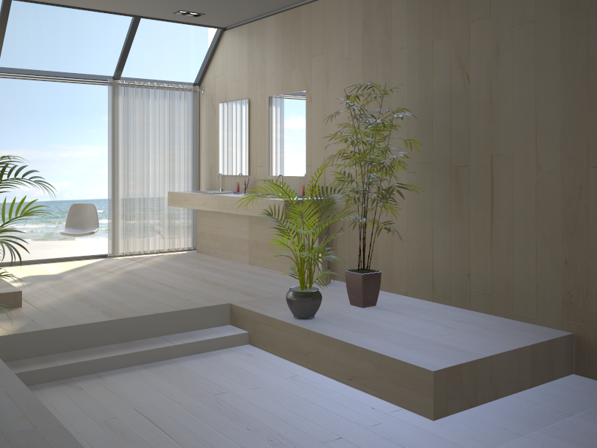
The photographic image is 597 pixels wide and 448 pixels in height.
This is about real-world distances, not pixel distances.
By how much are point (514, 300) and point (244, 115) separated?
150 inches

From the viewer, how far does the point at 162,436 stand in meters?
3.32

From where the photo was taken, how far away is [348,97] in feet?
15.6

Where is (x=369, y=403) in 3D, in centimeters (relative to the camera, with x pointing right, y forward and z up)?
(40, 383, -102)

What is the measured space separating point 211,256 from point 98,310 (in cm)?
293

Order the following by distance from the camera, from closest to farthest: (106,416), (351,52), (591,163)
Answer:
(106,416) → (591,163) → (351,52)

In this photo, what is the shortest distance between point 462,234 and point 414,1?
76.7 inches

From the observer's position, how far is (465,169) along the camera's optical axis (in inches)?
195

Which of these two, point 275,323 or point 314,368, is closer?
point 314,368

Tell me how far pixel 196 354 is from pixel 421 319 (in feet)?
5.31

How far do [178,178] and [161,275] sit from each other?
1863 mm

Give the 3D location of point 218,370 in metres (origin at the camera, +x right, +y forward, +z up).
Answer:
(-0.53, 4.36, -0.97)

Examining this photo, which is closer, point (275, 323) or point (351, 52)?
point (275, 323)

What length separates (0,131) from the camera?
1610cm

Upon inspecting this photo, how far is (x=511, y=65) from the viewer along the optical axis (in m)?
4.58

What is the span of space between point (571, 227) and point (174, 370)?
9.09 feet

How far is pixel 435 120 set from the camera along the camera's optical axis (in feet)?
16.9

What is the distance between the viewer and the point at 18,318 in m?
4.63

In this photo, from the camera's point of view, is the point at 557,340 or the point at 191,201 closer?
the point at 557,340

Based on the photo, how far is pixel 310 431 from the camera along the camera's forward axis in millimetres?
3417

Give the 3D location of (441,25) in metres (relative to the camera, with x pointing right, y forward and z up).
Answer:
(1.13, 5.04, 1.57)

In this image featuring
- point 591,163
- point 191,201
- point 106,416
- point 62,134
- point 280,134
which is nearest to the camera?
point 106,416

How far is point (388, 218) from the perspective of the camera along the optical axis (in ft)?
18.5
